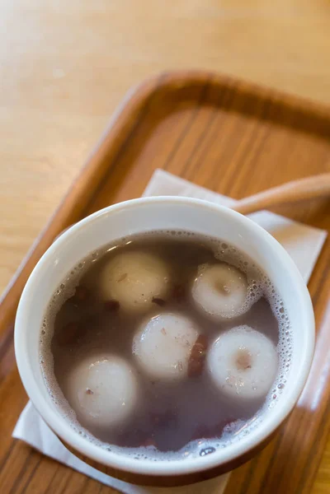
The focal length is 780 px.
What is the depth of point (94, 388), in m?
0.32
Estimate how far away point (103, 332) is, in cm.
33.7
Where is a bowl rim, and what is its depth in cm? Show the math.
Pixel: (171, 463)
Opposite edges: (27, 391), (312, 312)
Apparent span = sqrt((312 - 27)^2 + (391 - 312)^2) = 296 px
Real span: about 10.7 cm
Distance = focal length * real span / apparent span = 780 * 10.7 / 296 = 28.2 cm
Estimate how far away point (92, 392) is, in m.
0.31
